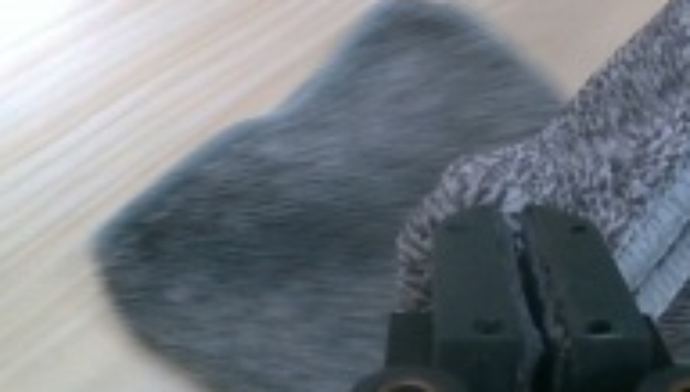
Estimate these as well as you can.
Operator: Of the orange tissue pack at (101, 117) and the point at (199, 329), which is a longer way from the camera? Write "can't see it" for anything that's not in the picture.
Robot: can't see it
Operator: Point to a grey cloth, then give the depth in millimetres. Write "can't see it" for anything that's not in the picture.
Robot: (681, 124), 128 mm
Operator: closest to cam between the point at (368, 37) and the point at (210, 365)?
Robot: the point at (210, 365)
